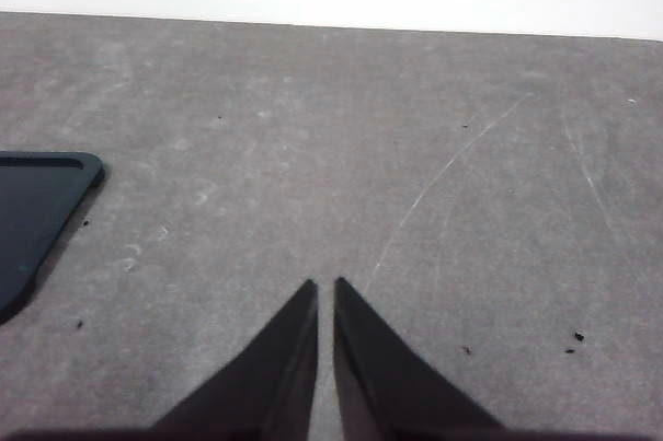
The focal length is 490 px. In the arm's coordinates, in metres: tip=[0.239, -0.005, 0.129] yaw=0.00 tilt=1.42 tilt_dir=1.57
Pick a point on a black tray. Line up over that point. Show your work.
Black tray: at (8, 233)
Spot straight below the gripper: below the picture
Gap right in the picture ≈ -0.192 m
Gap up in the picture ≈ 0.153 m
Picture right, in the arm's axes = (cos(yaw), sin(yaw)) = (cos(0.00), sin(0.00)) = (1.000, 0.000)
Picture up, in the arm's axes = (-sin(yaw), cos(yaw)) = (0.000, 1.000)
Move = gap right * picture right + gap up * picture up = -0.192 * (1.000, 0.000) + 0.153 * (0.000, 1.000) = (-0.192, 0.153) m
New position = tip + move = (0.239, -0.005) + (-0.192, 0.153) = (0.047, 0.148) m
Distance to move = sqrt((-0.192)^2 + 0.153^2) = 0.246 m
Lined up to begin with (within 0.02 m)? 0.246 >= 0.02, so no
